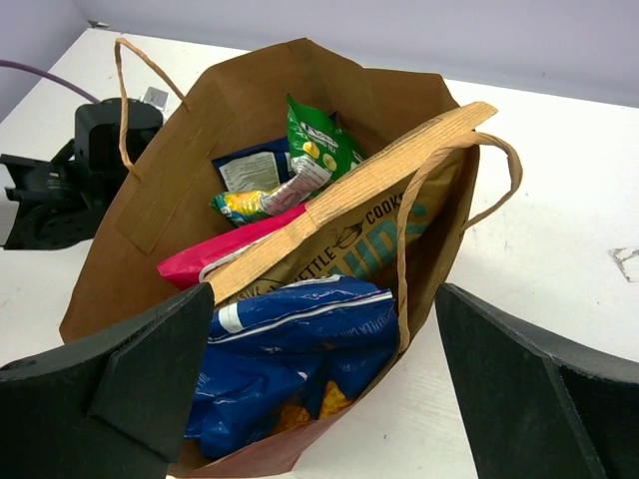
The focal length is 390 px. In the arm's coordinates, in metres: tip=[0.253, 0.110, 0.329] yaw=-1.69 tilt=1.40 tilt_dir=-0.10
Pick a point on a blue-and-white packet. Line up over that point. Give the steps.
Blue-and-white packet: pixel (300, 344)
Spot straight below the gripper: (336, 329)
Gap right in the image ≈ -0.021 m
Gap up in the image ≈ -0.002 m
Image right, in the arm's axes = (cos(yaw), sin(yaw)) = (cos(-1.69), sin(-1.69)) = (-0.119, -0.993)
Image up, in the arm's axes = (-sin(yaw), cos(yaw)) = (0.993, -0.119)
Move = gap right × image right + gap up × image up = -0.021 × (-0.119, -0.993) + (-0.002) × (0.993, -0.119) = (0.001, 0.021) m
Target = tip + move = (0.253, 0.110) + (0.001, 0.021) = (0.254, 0.131) m
Length of the move = √(0.001² + 0.021²) = 0.021 m
Already lined up (within 0.02 m)? 0.021 ≥ 0.02, so no
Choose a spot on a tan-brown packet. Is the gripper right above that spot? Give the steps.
Tan-brown packet: pixel (354, 229)
Spot straight below the gripper: (336, 329)
Gap right in the image ≈ 0.010 m
Gap up in the image ≈ 0.078 m
Image right, in the arm's axes = (cos(yaw), sin(yaw)) = (cos(-1.69), sin(-1.69)) = (-0.119, -0.993)
Image up, in the arm's axes = (-sin(yaw), cos(yaw)) = (0.993, -0.119)
Move = gap right × image right + gap up × image up = 0.010 × (-0.119, -0.993) + 0.078 × (0.993, -0.119) = (0.076, -0.019) m
Target = tip + move = (0.253, 0.110) + (0.076, -0.019) = (0.329, 0.091) m
Length of the move = √(0.076² + (-0.019)²) = 0.078 m
Lined up (within 0.02 m)? 0.078 ≥ 0.02, so no
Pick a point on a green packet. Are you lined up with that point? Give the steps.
Green packet: pixel (319, 145)
Spot straight below the gripper: (336, 329)
Gap right in the image ≈ -0.017 m
Gap up in the image ≈ 0.174 m
Image right, in the arm's axes = (cos(yaw), sin(yaw)) = (cos(-1.69), sin(-1.69)) = (-0.119, -0.993)
Image up, in the arm's axes = (-sin(yaw), cos(yaw)) = (0.993, -0.119)
Move = gap right × image right + gap up × image up = -0.017 × (-0.119, -0.993) + 0.174 × (0.993, -0.119) = (0.175, -0.004) m
Target = tip + move = (0.253, 0.110) + (0.175, -0.004) = (0.428, 0.106) m
Length of the move = √(0.175² + (-0.004)²) = 0.175 m
Lined up (within 0.02 m)? 0.175 ≥ 0.02, so no
